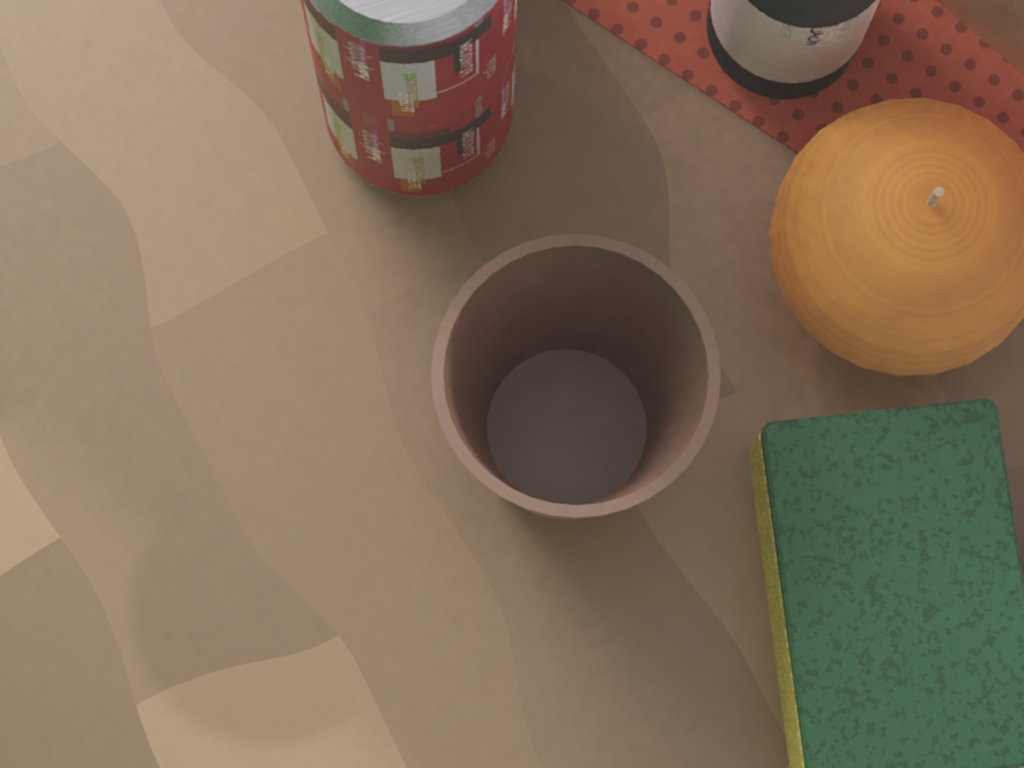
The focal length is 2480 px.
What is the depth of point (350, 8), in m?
0.566
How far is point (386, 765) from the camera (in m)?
0.665
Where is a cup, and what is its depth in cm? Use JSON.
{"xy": [575, 376], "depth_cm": 68.3}
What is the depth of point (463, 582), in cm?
67.5
